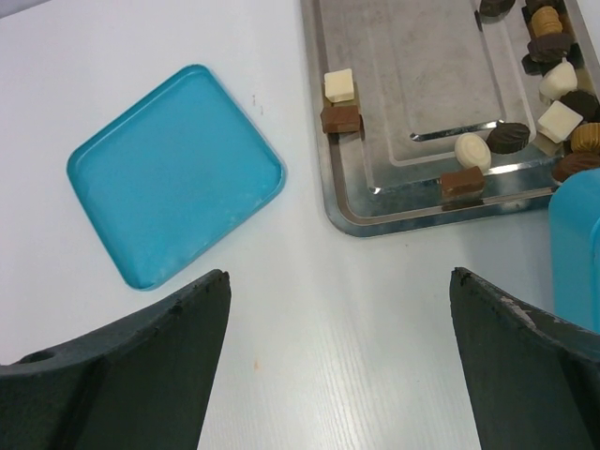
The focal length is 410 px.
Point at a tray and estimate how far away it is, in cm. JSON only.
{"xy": [175, 172], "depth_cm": 41.0}
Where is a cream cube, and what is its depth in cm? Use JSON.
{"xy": [338, 80], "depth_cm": 38.8}
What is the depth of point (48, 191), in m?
0.434
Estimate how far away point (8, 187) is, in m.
0.444
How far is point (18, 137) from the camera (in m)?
0.462
